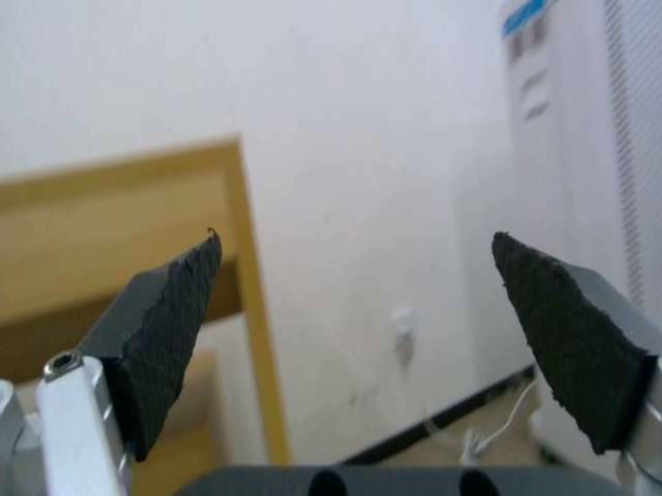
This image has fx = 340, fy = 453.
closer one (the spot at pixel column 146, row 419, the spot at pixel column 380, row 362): The spot at pixel column 146, row 419
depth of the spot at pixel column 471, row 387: 114.2 centimetres
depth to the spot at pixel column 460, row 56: 112.5 centimetres
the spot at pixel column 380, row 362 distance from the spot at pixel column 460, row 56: 80.8 centimetres
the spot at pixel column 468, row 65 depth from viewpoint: 113.4 centimetres
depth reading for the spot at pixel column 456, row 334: 112.1 centimetres
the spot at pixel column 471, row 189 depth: 113.7 centimetres
